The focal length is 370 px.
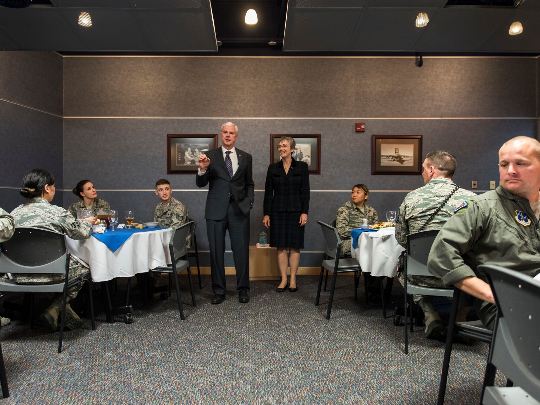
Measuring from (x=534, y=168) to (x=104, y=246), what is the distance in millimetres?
2813

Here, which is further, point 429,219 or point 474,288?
point 429,219

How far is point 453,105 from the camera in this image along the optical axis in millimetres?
5537

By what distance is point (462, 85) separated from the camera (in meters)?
5.54

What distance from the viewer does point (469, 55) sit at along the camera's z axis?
5521 millimetres

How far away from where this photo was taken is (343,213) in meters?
4.48

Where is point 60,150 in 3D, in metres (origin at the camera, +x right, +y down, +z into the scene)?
(-3.06, -0.77, 5.32)

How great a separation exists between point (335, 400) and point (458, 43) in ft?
14.7

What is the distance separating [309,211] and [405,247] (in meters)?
2.75

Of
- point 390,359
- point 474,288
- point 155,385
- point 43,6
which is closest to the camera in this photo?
point 474,288

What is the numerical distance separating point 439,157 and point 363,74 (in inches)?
126

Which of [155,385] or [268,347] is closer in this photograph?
[155,385]

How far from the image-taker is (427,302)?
2.84 metres

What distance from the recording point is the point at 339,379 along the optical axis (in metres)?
2.17

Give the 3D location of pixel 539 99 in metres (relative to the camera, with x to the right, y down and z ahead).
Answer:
(3.87, -1.48, 5.48)

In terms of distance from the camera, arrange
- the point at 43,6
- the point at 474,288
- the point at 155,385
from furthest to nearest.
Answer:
1. the point at 43,6
2. the point at 155,385
3. the point at 474,288

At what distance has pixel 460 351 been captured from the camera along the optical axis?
258 cm

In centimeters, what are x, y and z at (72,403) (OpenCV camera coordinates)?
(-100, 102, 186)

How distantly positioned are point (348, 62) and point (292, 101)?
0.99 meters

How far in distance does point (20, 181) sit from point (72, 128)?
1.17 m

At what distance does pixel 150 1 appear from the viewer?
3.85 meters

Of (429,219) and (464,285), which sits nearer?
(464,285)

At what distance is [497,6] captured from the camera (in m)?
4.15
